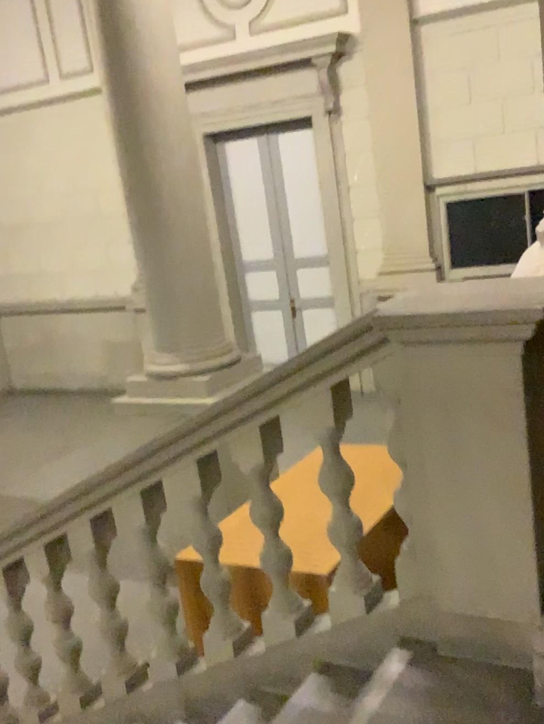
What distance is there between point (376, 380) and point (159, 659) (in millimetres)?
1755

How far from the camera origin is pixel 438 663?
2.48 metres

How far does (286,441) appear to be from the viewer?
2.69m

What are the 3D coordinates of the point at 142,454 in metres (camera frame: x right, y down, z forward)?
(-0.44, 0.32, 2.99)

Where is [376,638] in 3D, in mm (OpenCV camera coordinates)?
(325, 858, 2669)

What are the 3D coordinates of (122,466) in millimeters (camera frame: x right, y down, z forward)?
(-516, 361, 3025)

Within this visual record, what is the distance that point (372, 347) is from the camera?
7.89 ft

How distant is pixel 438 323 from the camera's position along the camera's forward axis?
2235mm

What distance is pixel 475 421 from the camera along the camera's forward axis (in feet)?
7.42

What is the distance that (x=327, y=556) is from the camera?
151 inches

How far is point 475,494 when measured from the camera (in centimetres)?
231

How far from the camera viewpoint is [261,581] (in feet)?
12.1

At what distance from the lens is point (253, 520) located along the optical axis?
112 inches
